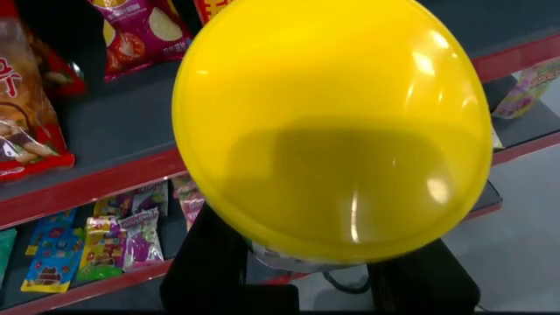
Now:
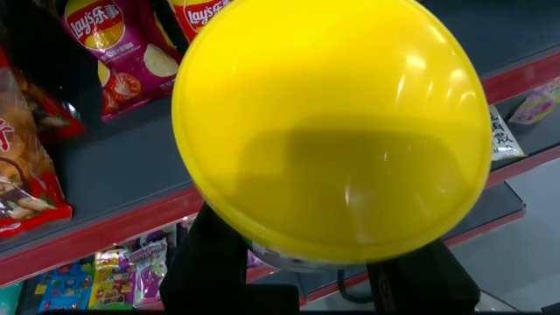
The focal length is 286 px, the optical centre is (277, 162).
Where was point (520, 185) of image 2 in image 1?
[496, 177]
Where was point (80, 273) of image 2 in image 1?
[71, 237]
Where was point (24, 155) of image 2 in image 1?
[30, 103]
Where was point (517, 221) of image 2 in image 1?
[493, 214]
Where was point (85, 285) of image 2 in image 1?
[76, 248]
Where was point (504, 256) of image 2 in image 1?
[479, 246]
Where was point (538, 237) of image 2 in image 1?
[511, 230]
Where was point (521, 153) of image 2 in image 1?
[500, 145]
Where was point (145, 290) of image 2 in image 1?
[135, 255]
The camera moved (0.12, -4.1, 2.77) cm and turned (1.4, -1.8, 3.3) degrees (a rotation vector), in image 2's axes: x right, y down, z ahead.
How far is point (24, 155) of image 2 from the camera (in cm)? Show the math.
Same point in image 1: (30, 103)
Lens distortion: small
With the camera's turn undone = (30, 103) rotated by (-1.4, 1.8, -3.3) degrees = (44, 125)
Parallax in y = 125 - 155 = -30 px
Pixels from centre = 125 - 162 = -37 px
Depth = (focal length · move down - pixels from centre · move ahead) / parallax = (286 · (-4.1) - (-37) · 2.77) / (-30) = (-1172.6 - (-102.49)) / (-30) = -1070.11 / (-30) = 35.7 cm
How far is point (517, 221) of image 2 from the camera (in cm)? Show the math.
Same point in image 1: (493, 214)
Lens distortion: small
With the camera's turn undone = (493, 214) rotated by (-1.4, 1.8, -3.3) degrees = (511, 209)
Parallax in y = 209 - 221 = -12 px
Pixels from centre = 209 - 162 = 47 px
Depth = (focal length · move down - pixels from centre · move ahead) / parallax = (286 · (-4.1) - 47 · 2.77) / (-12) = (-1172.6 - 130.19) / (-12) = -1302.79 / (-12) = 108.6 cm
